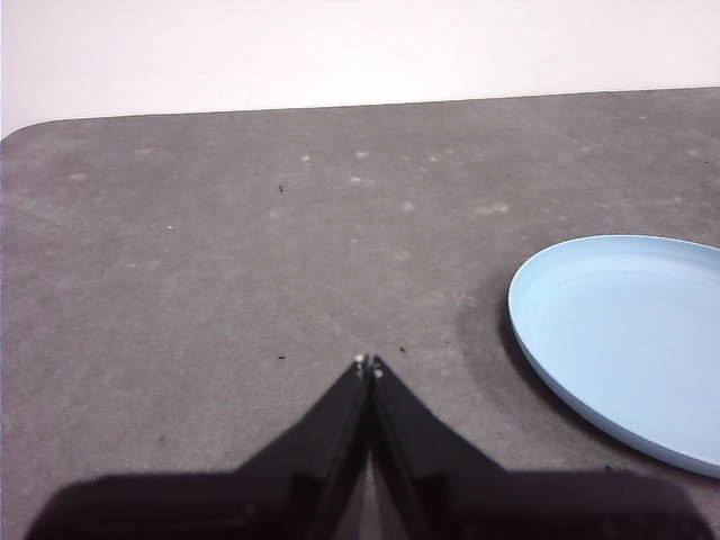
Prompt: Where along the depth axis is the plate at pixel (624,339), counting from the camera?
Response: About 31.7cm.

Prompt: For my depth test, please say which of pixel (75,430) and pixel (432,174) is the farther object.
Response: Pixel (432,174).

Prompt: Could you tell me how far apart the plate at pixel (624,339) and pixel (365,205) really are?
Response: About 25.6cm.

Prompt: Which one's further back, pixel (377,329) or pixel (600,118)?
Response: Pixel (600,118).

